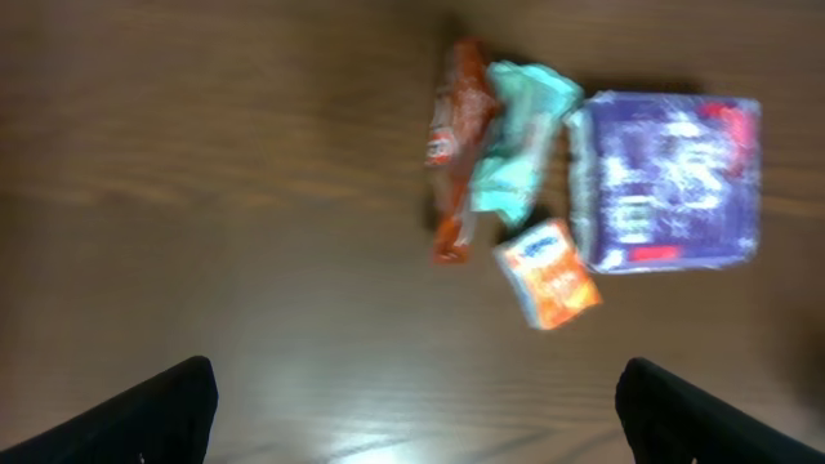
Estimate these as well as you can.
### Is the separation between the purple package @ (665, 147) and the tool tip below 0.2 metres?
No

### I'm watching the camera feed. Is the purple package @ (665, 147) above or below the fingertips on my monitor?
Above

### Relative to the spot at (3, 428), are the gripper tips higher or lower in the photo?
Higher

